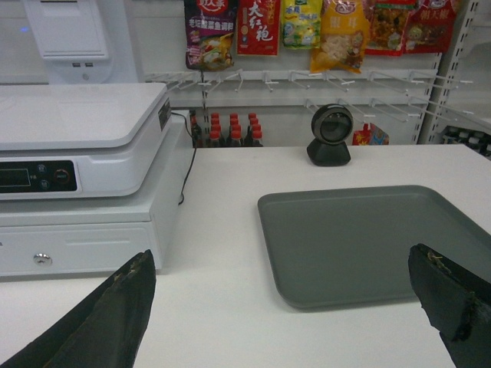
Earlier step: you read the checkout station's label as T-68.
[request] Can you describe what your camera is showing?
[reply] A white checkout counter holds a white machine with a flat top on the left and a grey tray on the right, with colourful snack packets hanging on a rack behind and dark gripper fingers at the edges.
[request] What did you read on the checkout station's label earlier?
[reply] T-68
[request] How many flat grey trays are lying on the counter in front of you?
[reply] One
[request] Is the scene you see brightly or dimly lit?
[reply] Brightly lit
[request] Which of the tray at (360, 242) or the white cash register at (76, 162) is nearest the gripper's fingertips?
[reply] the white cash register
